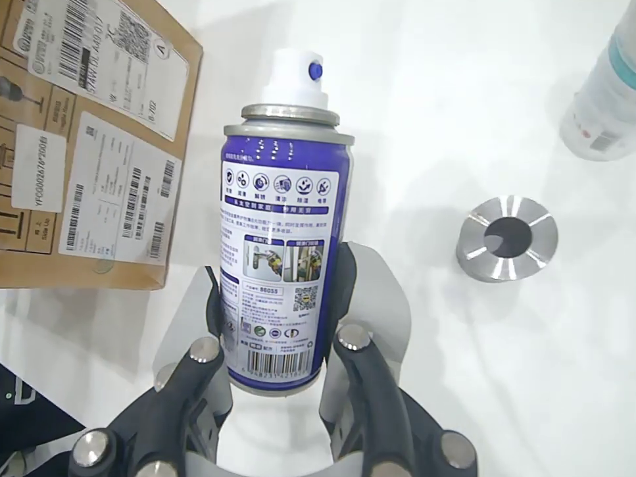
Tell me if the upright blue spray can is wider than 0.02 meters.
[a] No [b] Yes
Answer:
b
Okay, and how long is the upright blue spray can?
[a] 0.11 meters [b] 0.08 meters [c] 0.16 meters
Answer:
a
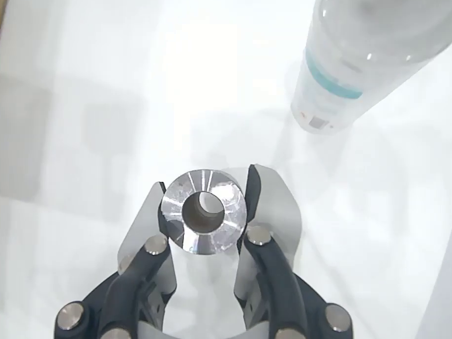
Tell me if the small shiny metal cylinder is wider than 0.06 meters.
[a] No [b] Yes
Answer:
a
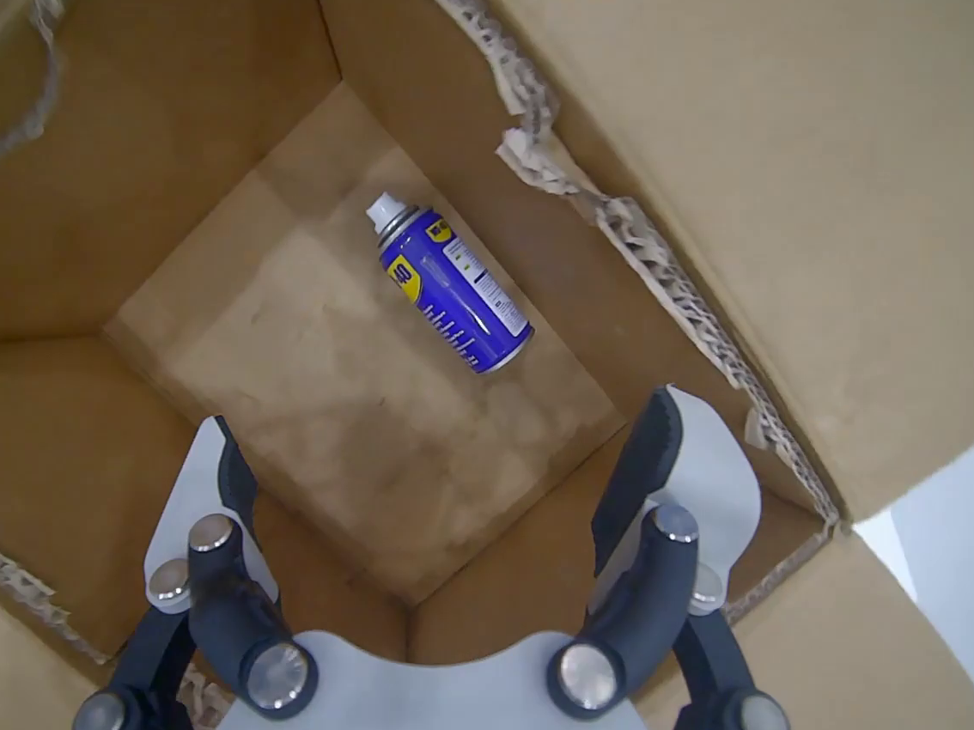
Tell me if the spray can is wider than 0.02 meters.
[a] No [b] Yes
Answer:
b
